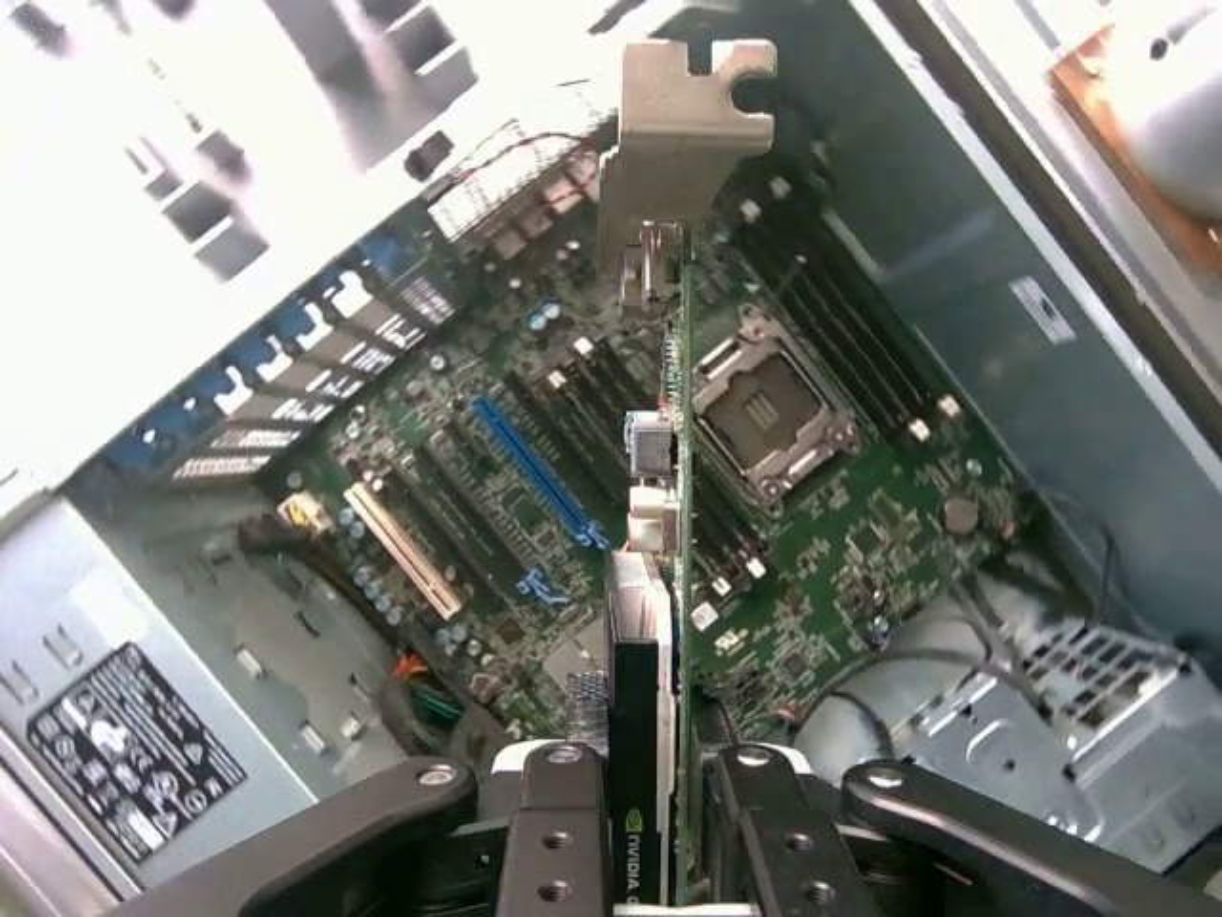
Camera distance of the cpu socket? Use cm. Leave out the unit. 41.0
Can the hand, opened 20 centimeters, get around the cpu socket? yes
How far does the motherboard lie from the point of view of this shot? Use cm. Leave out the unit. 40.7
